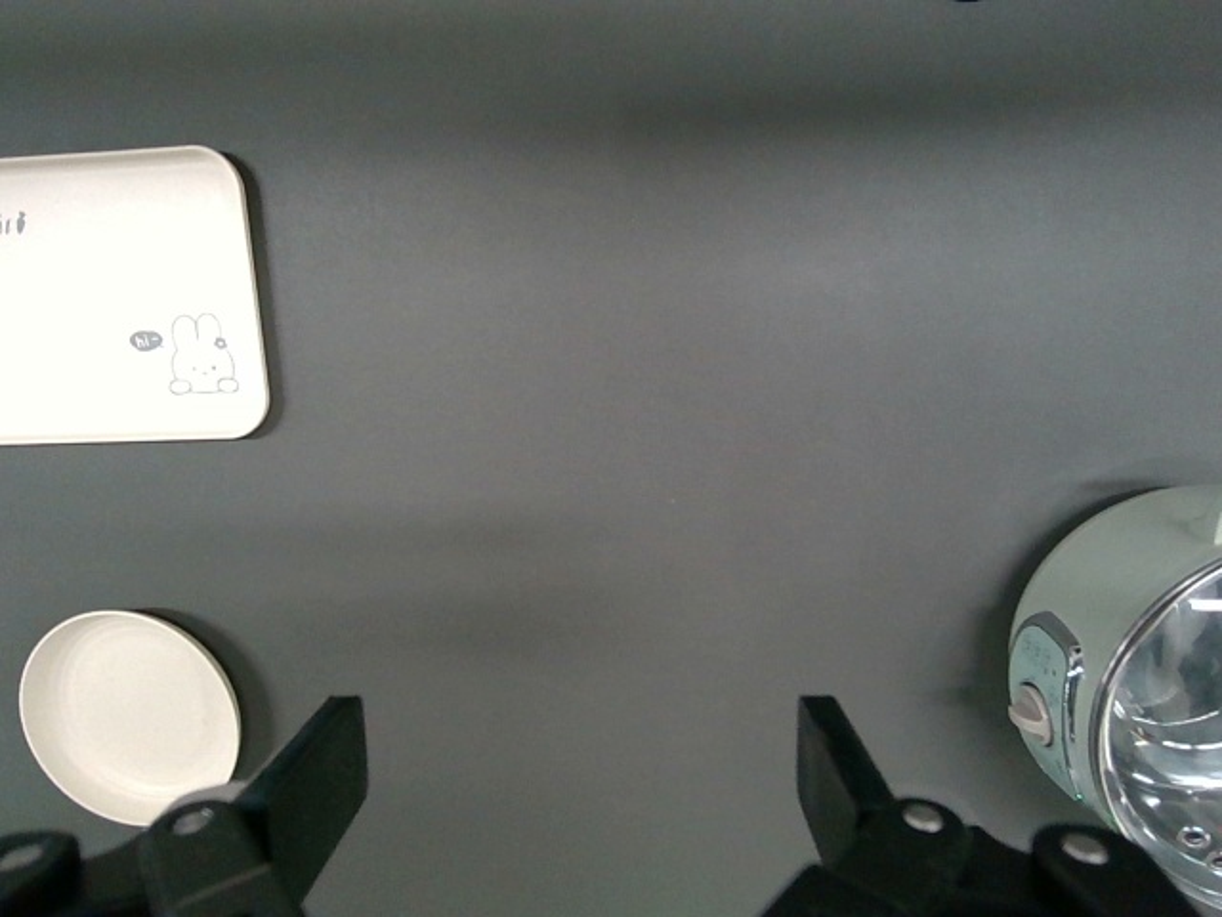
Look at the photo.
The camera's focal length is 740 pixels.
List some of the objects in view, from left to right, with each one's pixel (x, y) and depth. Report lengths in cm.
1. white round plate: [128, 715], 65.2 cm
2. white rectangular tray: [128, 297], 58.4 cm
3. light green electric pot: [1116, 673], 42.5 cm

